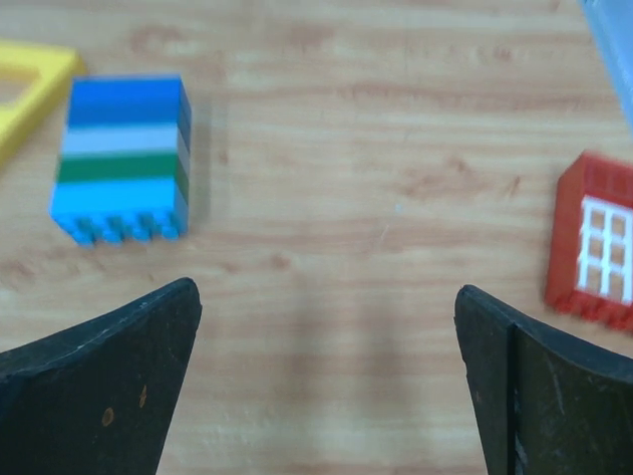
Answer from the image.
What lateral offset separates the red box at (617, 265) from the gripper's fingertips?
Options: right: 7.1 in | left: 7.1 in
right: 7.1 in
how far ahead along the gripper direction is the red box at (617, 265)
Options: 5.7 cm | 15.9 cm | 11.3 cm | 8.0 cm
8.0 cm
